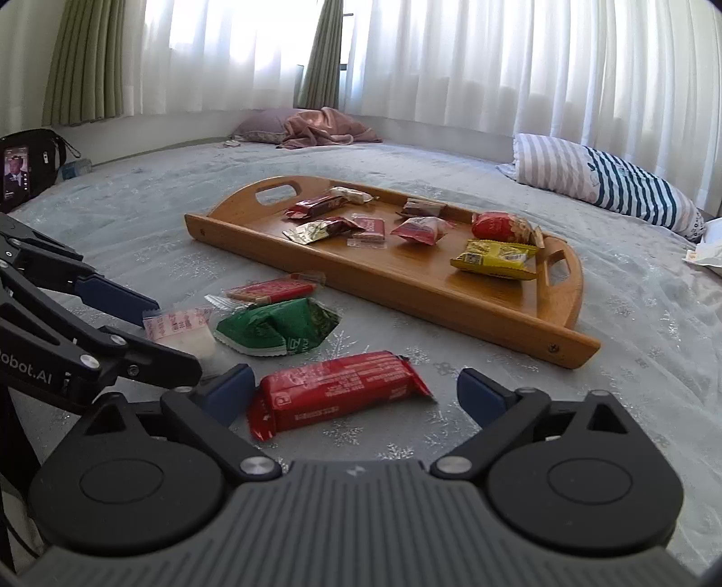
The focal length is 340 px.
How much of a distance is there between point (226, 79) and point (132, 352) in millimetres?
1430

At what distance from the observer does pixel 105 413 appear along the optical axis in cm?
6.8

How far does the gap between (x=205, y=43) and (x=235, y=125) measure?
17.34 inches

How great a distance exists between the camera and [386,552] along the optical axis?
0.119ft

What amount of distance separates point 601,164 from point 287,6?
1603mm

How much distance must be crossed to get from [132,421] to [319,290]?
187 millimetres

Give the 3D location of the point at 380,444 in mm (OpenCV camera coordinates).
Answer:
(10, 68, 137)

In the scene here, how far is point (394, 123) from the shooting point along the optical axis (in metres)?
1.662

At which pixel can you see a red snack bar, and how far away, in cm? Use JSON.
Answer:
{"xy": [335, 393], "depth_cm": 14.3}

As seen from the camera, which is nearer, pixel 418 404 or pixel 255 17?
pixel 418 404

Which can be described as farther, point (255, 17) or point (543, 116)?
point (543, 116)

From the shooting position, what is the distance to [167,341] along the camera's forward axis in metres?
0.152

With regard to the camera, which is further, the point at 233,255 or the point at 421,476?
the point at 233,255

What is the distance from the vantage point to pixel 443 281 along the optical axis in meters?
0.274

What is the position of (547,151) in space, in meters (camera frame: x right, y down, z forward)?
(0.687, -0.499, 1.013)

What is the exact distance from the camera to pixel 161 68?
84.4 cm

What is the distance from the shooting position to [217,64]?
41.36 inches

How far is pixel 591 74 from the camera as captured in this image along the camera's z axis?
1050mm
